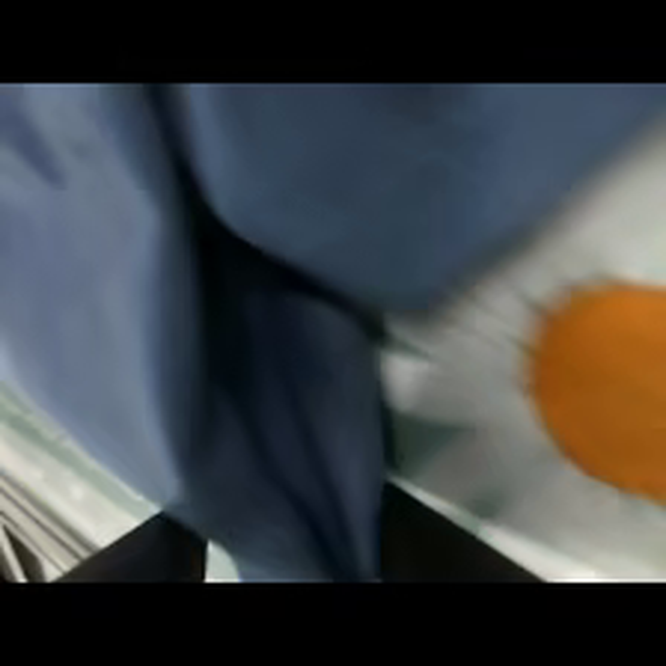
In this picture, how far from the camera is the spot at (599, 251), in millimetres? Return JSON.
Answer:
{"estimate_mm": 108}
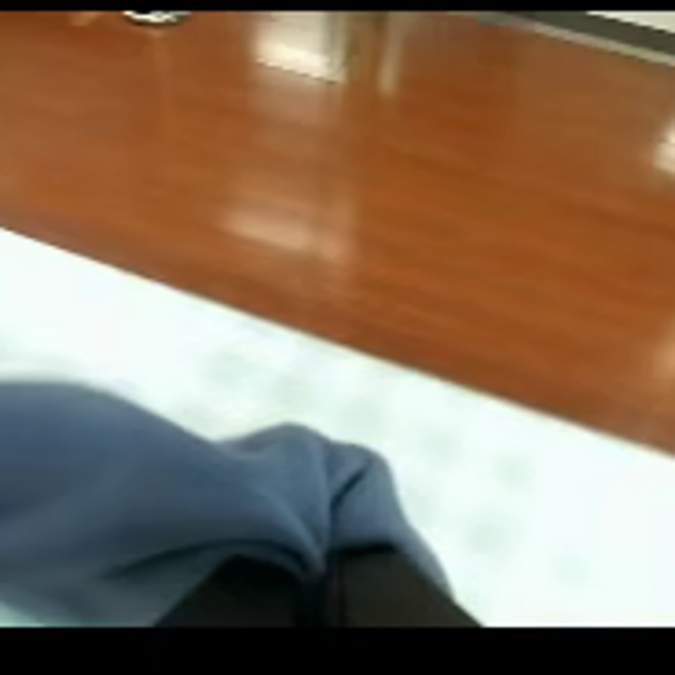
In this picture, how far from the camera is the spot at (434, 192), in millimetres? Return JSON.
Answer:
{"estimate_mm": 1103}
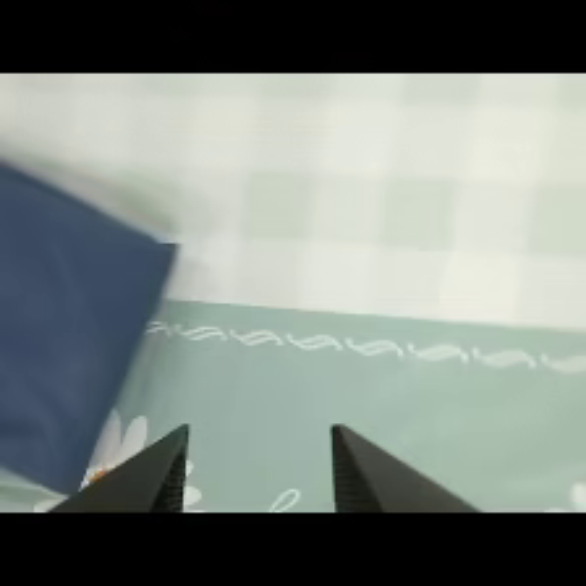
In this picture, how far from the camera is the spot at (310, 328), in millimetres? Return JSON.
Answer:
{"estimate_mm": 366}
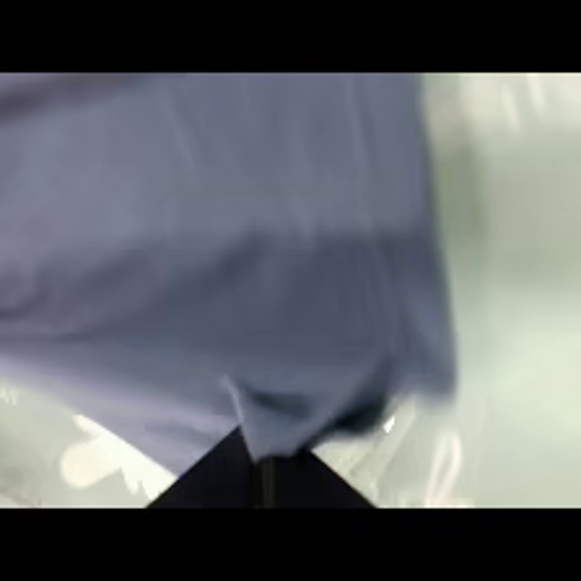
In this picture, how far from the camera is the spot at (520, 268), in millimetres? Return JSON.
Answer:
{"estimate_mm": 160}
